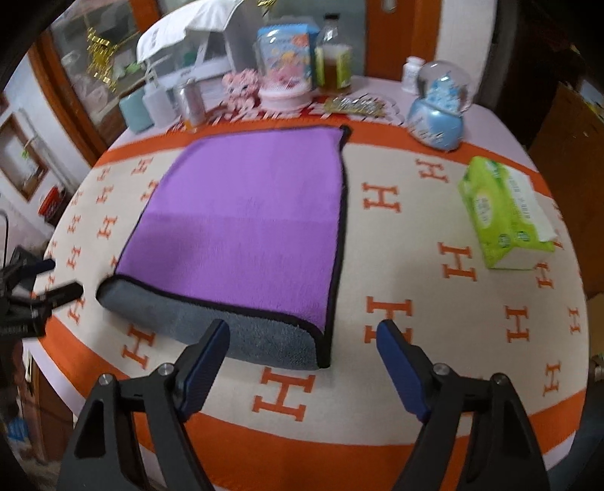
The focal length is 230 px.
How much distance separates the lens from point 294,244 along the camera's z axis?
0.782ft

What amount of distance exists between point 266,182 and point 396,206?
16.5 cm

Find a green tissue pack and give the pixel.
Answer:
(506, 215)

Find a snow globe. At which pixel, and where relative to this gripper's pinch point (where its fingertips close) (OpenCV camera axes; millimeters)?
(440, 110), offset (207, -263, 120)

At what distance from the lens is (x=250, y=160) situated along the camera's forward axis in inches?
12.00

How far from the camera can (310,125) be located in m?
0.325

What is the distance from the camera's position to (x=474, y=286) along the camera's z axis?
204 mm

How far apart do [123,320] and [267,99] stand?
439mm

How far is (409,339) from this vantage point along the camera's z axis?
0.189 meters

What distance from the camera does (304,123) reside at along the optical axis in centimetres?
35.3

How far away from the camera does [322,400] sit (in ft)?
0.567

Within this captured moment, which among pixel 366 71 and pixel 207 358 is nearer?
pixel 207 358

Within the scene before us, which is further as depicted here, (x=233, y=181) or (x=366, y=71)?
(x=366, y=71)

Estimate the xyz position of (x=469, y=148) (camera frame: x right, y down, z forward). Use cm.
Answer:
(31.1, -20.9, 31.2)

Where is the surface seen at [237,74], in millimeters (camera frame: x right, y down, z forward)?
(-137, -388, 354)

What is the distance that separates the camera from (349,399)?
0.171 meters

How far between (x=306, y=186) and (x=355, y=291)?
0.139 metres

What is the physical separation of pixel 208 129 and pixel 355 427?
0.519 metres

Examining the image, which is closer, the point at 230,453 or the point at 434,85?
the point at 230,453
